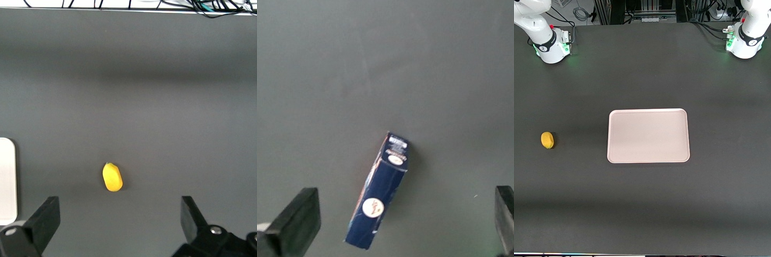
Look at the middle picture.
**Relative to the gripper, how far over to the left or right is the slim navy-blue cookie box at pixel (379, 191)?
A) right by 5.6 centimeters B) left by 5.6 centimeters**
B

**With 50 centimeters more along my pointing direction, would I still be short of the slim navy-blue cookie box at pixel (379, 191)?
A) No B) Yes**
A

